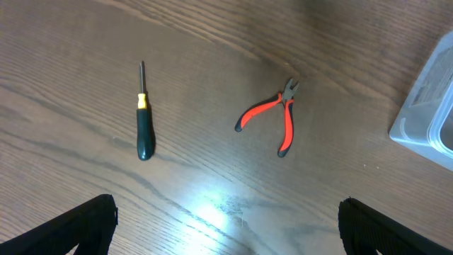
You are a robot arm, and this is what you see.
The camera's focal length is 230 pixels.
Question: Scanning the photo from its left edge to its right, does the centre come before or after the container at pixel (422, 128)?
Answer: Before.

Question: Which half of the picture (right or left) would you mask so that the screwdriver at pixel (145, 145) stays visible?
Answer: Right.

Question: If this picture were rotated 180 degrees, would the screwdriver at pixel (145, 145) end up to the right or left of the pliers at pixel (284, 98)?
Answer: Right.

